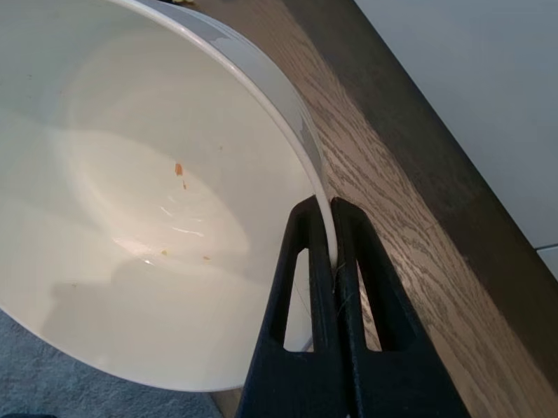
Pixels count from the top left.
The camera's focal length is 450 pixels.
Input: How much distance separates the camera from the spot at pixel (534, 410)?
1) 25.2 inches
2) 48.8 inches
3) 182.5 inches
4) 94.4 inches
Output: 1)
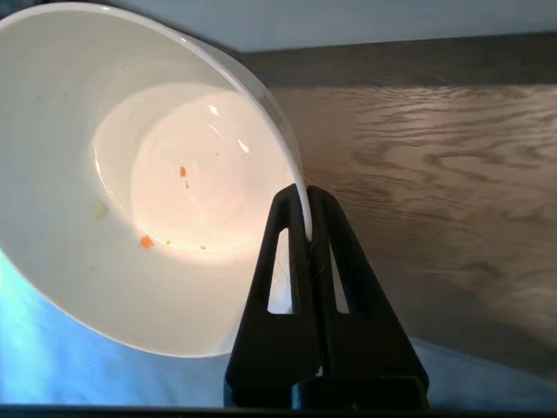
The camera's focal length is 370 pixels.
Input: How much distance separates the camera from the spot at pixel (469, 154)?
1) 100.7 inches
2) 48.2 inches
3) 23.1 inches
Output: 3)
